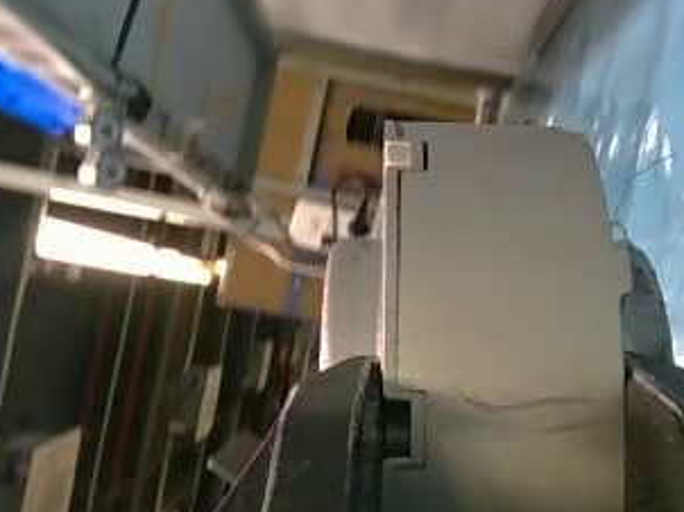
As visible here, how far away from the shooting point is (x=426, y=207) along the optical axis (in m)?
0.099

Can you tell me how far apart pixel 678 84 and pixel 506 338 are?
0.514m

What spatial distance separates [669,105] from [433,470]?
0.526 metres

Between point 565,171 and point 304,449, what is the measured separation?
4.8 cm

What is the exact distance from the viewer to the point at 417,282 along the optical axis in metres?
0.093

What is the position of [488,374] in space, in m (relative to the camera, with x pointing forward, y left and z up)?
(0.088, -0.015, -0.012)

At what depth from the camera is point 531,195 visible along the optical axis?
3.92 inches

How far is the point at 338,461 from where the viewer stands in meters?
0.072

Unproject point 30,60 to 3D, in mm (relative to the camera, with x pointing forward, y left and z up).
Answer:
(642, 216, 135)

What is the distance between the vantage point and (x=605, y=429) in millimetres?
87

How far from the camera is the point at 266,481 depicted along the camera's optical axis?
0.072m

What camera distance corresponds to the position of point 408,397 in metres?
0.087

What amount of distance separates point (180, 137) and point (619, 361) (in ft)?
3.036

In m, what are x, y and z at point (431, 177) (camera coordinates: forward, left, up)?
(0.102, -0.010, 0.009)

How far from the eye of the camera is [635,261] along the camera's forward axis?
0.098 metres

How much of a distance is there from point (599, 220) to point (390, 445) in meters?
0.034

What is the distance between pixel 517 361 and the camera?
0.290 feet
